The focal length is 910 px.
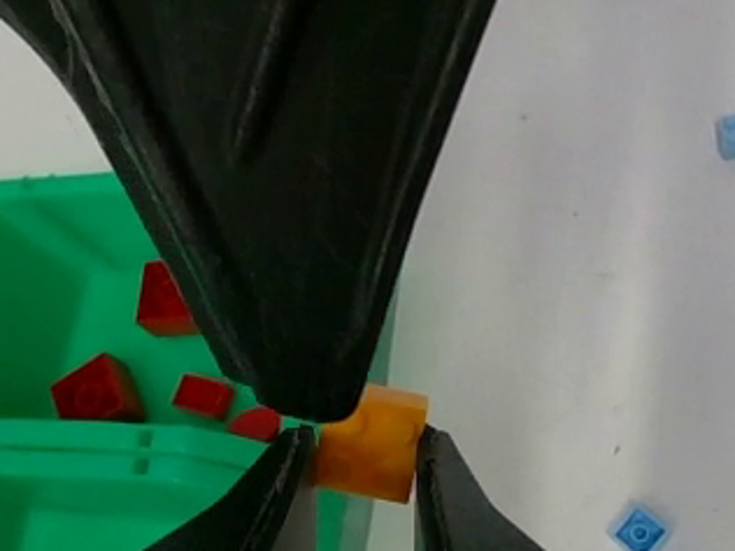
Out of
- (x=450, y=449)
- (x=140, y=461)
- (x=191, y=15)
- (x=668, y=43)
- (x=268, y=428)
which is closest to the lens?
(x=191, y=15)

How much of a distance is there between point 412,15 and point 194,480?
0.783 feet

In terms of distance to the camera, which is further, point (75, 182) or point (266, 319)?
point (75, 182)

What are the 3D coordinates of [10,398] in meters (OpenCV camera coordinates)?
(-0.164, 0.057, 0.421)

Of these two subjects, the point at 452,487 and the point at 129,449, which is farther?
the point at 129,449

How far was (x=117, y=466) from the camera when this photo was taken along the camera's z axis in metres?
0.329

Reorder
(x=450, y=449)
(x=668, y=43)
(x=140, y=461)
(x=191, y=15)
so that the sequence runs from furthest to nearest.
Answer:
(x=668, y=43) > (x=140, y=461) > (x=450, y=449) > (x=191, y=15)

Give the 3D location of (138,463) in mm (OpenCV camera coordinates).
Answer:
(-83, 68, 328)

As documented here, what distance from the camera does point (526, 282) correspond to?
0.393 metres

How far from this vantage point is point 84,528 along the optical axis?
0.411m

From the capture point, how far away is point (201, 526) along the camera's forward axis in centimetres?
10.0

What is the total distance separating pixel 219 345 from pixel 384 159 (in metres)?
0.032

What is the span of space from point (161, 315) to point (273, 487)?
0.319 metres

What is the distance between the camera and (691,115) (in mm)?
400

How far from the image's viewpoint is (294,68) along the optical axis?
0.379ft

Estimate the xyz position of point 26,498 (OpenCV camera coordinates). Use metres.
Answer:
(-0.149, 0.098, 0.397)

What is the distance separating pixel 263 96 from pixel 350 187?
15 millimetres

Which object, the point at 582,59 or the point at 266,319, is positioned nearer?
the point at 266,319

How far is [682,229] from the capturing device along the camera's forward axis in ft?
1.242

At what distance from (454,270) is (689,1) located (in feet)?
0.552

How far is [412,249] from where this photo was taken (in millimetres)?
419

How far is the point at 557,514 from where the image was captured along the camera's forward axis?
34.6cm

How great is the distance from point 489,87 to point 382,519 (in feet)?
0.693
